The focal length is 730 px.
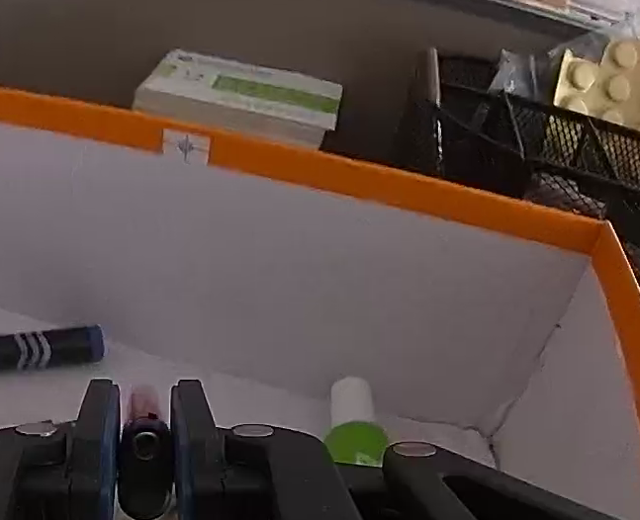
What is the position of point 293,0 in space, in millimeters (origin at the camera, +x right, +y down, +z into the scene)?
(-10, -126, 346)

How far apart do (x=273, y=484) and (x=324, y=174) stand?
0.498 ft

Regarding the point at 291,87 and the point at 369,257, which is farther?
the point at 291,87

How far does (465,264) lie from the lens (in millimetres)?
239

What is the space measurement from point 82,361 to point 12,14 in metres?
0.21

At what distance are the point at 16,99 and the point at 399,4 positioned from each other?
7.70 inches

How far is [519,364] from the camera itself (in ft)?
0.85

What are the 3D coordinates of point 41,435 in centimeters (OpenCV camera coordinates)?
(-3.6, 2.4, 9.1)

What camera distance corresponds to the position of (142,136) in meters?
0.23

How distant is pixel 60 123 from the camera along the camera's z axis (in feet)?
0.74

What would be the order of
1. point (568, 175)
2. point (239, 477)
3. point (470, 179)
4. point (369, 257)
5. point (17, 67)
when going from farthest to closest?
point (17, 67) → point (470, 179) → point (568, 175) → point (369, 257) → point (239, 477)

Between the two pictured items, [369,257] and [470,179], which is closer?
[369,257]

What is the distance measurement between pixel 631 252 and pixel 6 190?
255 mm

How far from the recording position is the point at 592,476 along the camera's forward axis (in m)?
0.19

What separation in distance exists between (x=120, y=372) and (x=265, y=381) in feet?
0.18

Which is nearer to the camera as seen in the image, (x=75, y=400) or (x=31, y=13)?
(x=75, y=400)

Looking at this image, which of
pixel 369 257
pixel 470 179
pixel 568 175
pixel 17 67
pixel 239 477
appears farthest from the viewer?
pixel 17 67

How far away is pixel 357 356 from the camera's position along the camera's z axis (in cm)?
26.7

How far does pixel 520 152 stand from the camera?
0.870 ft

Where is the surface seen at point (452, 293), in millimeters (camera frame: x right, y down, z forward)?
(45, 11, 246)

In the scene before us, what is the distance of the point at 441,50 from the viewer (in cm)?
34.9

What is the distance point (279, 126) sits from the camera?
0.33m

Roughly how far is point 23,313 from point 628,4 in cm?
31.9
